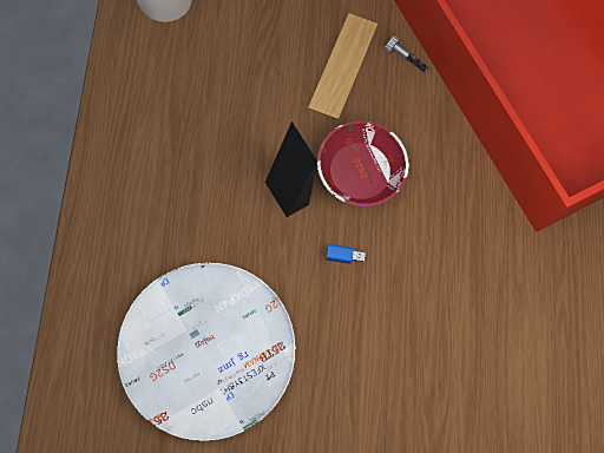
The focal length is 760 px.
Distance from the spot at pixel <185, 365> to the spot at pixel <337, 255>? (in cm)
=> ~17.4 cm
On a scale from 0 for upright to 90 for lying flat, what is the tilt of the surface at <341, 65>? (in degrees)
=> ~90°
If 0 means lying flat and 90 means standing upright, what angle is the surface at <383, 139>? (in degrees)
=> ~60°
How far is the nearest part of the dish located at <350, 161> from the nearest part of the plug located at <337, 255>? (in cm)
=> ~4.0 cm
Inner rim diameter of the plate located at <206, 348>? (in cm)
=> ~15.8 cm
